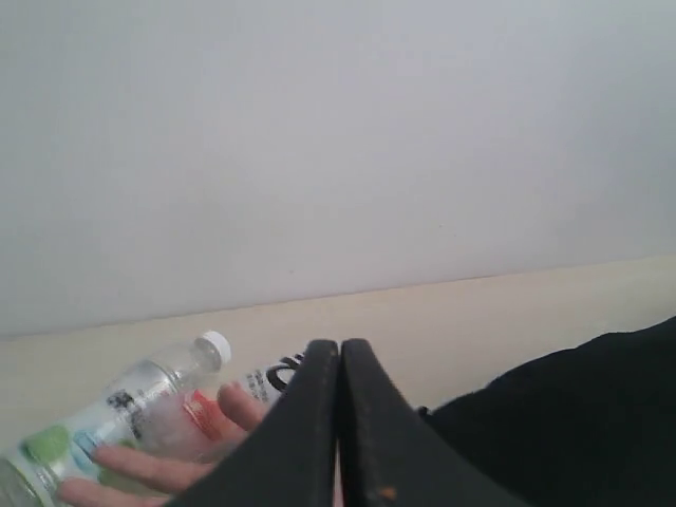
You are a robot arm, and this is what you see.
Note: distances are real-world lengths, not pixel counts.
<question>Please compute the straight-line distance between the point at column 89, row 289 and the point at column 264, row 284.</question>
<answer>9.0 inches</answer>
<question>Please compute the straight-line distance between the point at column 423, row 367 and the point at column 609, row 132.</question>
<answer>14.0 inches</answer>
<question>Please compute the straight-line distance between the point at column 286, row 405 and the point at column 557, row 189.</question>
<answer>24.5 inches</answer>
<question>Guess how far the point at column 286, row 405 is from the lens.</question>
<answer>3.4 inches</answer>
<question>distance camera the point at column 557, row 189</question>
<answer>25.1 inches</answer>
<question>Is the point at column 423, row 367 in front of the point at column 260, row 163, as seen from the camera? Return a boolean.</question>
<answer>true</answer>
